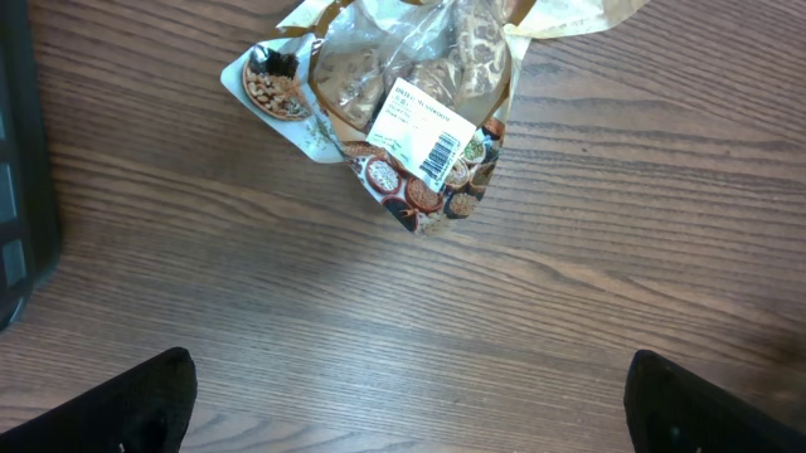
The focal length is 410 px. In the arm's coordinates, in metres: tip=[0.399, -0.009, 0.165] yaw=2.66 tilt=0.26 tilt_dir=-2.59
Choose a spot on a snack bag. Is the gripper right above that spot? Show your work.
Snack bag: at (379, 79)
Going straight down, the gripper lands at: (367, 216)
Error right in the image ≈ 0.004 m
Error up in the image ≈ 0.079 m
Image right, in the arm's axes = (cos(yaw), sin(yaw)) = (cos(2.66), sin(2.66)) = (-0.886, 0.463)
Image up, in the arm's axes = (-sin(yaw), cos(yaw)) = (-0.463, -0.886)
Move = error right · image right + error up · image up = 0.004 · (-0.886, 0.463) + 0.079 · (-0.463, -0.886) = (-0.040, -0.068) m
New position = tip + move = (0.399, -0.009) + (-0.040, -0.068) = (0.359, -0.077) m
Length of the move = √((-0.040)² + (-0.068)²) = 0.079 m
Lined up (within 0.02 m)? 0.079 ≥ 0.02, so no
